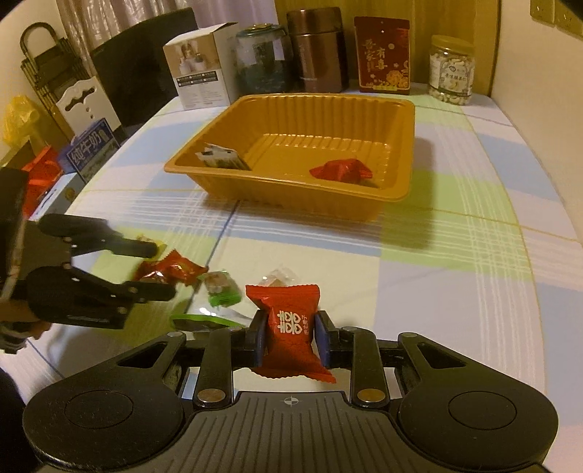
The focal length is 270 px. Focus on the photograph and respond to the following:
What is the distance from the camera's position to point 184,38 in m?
0.41

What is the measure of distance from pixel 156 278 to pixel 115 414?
240mm

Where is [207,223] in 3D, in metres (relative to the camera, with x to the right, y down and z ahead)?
(-0.102, -0.034, 0.318)

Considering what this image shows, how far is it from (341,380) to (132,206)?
1.230 ft

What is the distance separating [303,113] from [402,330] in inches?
13.08

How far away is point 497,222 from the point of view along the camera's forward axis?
0.818ft

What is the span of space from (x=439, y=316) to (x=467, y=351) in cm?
4.1

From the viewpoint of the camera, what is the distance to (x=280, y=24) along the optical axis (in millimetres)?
430

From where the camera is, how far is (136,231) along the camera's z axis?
32.9 centimetres

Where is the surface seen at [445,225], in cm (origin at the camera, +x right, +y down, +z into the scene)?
(16.4, -2.8, 26.0)

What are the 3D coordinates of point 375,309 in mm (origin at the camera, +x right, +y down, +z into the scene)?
(71, 49, 219)

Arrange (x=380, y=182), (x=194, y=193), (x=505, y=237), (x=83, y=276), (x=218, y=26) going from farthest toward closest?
(x=218, y=26)
(x=194, y=193)
(x=380, y=182)
(x=505, y=237)
(x=83, y=276)

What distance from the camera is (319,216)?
293 mm

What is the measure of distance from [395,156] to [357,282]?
0.15 metres

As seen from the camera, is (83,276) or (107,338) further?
(107,338)

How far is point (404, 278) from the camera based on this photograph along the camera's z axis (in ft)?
0.76

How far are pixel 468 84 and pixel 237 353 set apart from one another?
0.61 metres

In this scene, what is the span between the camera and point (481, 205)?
0.878 ft

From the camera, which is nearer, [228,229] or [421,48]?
[228,229]

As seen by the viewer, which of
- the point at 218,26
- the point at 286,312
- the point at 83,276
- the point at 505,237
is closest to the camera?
the point at 286,312

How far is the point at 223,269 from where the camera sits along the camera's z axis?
27.0 centimetres

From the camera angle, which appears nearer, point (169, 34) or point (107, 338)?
point (107, 338)

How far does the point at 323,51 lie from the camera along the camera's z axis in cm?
42.5
